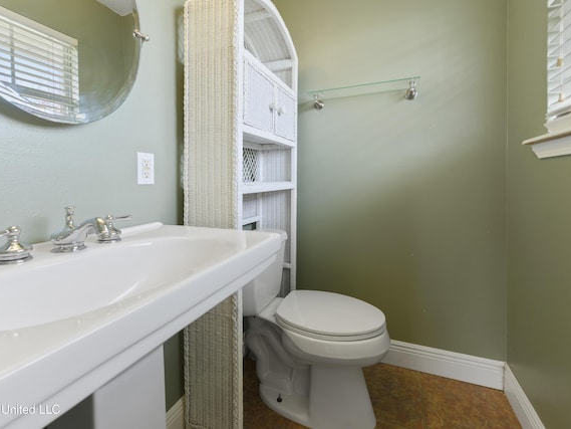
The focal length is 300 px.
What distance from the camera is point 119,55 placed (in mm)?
920

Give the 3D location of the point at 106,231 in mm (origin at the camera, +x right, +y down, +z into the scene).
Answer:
(-441, 42, 746)

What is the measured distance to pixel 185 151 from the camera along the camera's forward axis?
1.12 meters

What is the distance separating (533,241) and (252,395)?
1.35m

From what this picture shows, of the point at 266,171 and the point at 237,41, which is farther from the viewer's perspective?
the point at 266,171

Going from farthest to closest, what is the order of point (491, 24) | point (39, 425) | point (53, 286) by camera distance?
1. point (491, 24)
2. point (53, 286)
3. point (39, 425)

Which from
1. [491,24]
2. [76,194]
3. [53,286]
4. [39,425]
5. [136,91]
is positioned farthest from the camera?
[491,24]

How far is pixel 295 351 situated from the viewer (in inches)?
45.0

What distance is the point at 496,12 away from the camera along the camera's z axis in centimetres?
131

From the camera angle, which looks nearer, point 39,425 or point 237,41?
point 39,425

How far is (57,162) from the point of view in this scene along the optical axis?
77 centimetres

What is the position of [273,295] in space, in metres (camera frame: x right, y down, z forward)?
(-0.06, 0.39, 1.43)

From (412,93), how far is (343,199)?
615mm

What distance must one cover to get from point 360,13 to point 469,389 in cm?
195

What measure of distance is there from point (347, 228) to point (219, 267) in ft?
3.87

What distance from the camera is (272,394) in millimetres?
1341

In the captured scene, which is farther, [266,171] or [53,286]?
[266,171]

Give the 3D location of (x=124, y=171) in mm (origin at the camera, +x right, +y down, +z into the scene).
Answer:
(-508, -137, 954)

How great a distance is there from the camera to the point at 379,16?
1.50m

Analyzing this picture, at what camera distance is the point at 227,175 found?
1053mm

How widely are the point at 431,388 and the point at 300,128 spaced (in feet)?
4.89

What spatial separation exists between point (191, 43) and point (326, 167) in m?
0.87

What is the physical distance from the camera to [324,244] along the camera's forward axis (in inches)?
65.8
